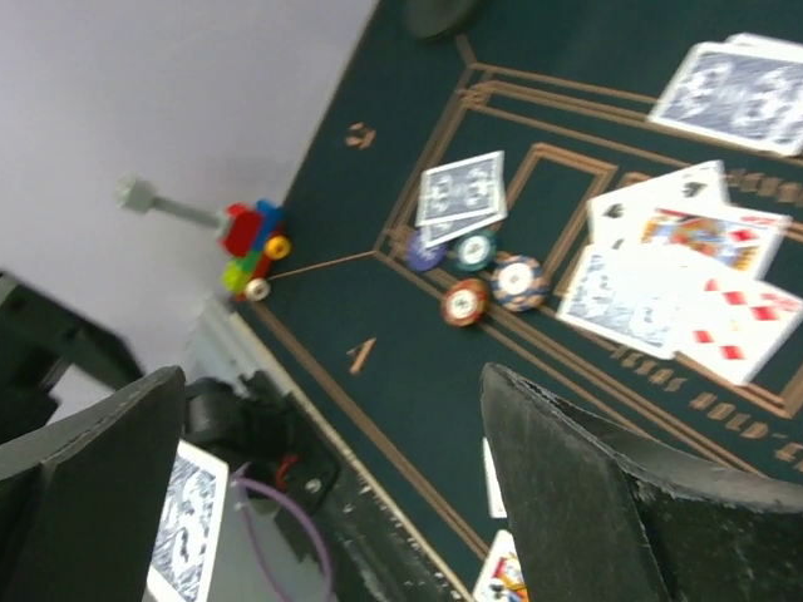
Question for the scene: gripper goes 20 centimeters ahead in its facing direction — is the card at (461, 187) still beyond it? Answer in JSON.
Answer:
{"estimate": true}
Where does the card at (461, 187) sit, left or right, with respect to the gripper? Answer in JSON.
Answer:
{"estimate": "right"}
